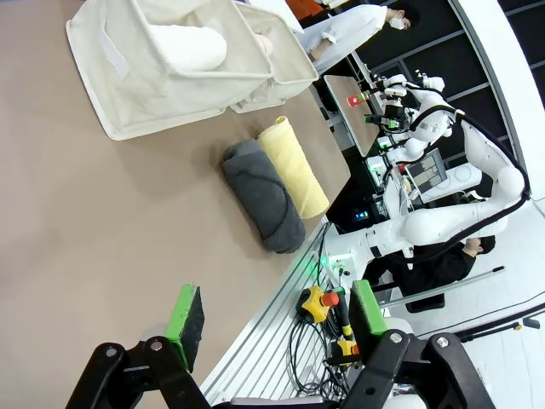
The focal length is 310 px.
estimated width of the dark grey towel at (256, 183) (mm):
75
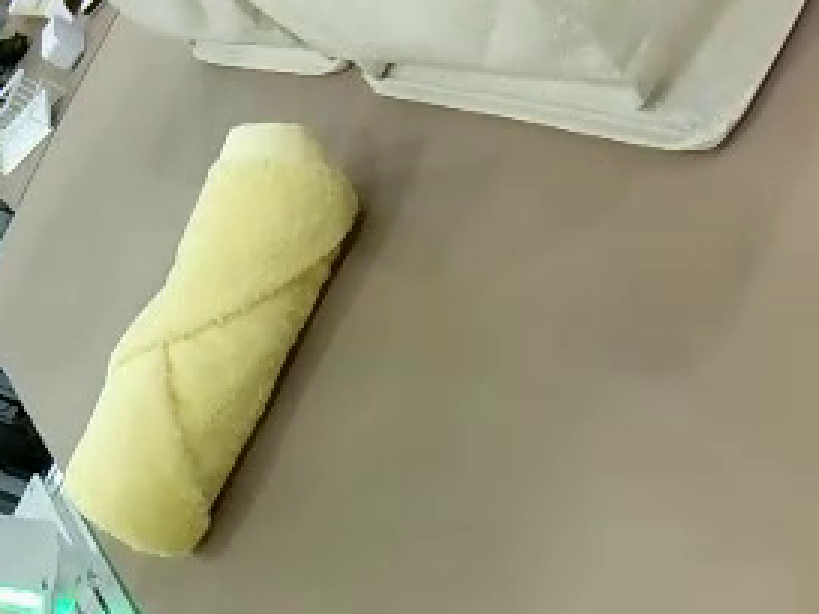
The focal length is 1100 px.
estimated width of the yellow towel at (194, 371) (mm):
74
